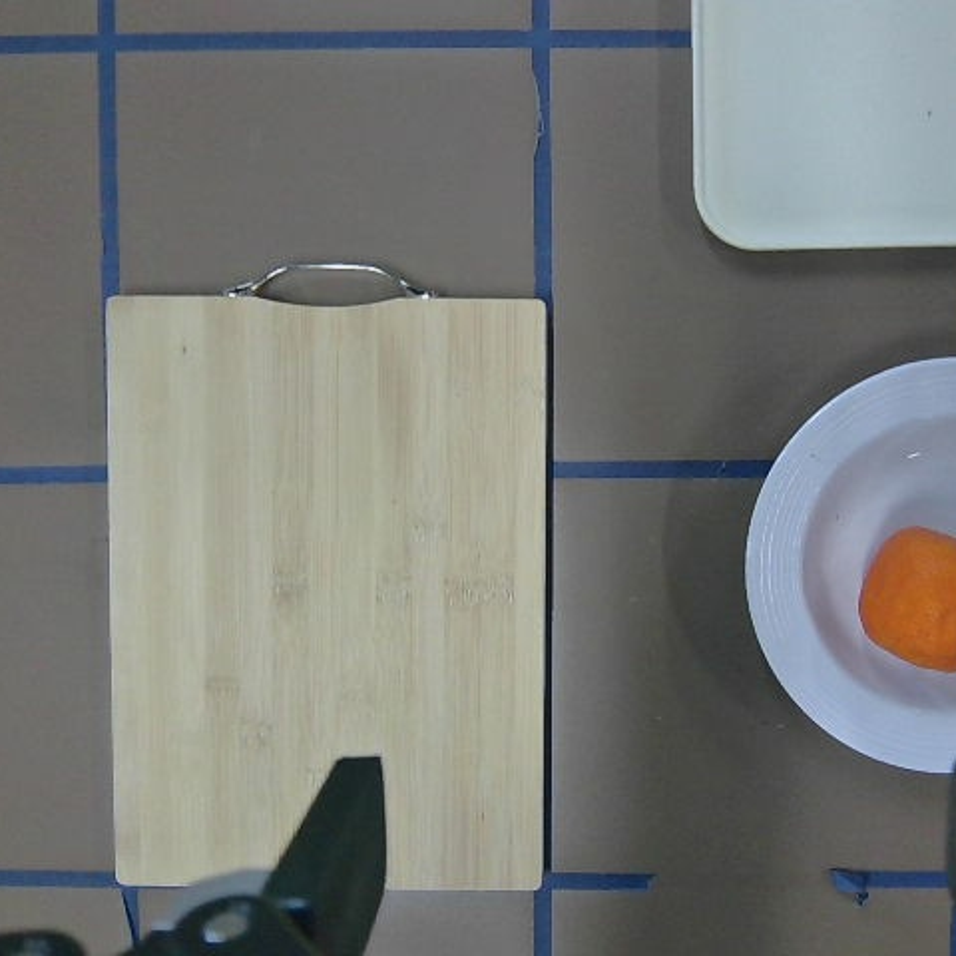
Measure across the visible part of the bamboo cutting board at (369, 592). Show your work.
Real size ≈ 24.2 cm
Opposite edges: (112, 592), (544, 592)
Size in pixels = 544 − 112 = 432 px
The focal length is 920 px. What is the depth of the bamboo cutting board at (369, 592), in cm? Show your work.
Distance from the camera = focal length × real size ÷ size in pixels = 920 × 24.2 ÷ 432 = 51.5 cm
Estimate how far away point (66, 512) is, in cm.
52.6
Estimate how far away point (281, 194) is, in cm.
51.5
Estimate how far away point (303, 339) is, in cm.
51.2
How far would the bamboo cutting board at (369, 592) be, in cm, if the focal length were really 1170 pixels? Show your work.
Distance from the camera = focal length × real size ÷ size in pixels = 1170 × 24.2 ÷ 432 = 65.5 cm
